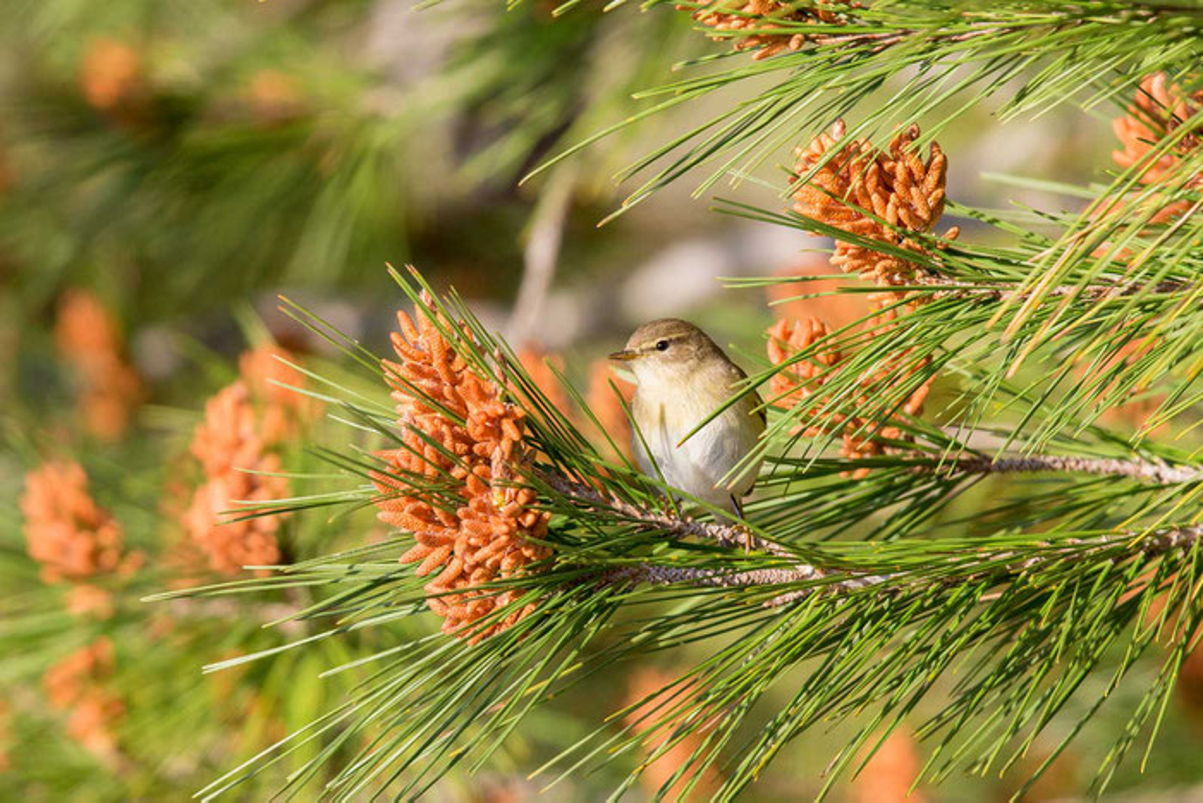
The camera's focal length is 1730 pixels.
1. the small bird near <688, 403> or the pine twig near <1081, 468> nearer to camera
The pine twig.
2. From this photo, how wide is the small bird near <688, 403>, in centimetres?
About 4.6 cm.
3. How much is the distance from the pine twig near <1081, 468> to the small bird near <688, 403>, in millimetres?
About 168 mm.
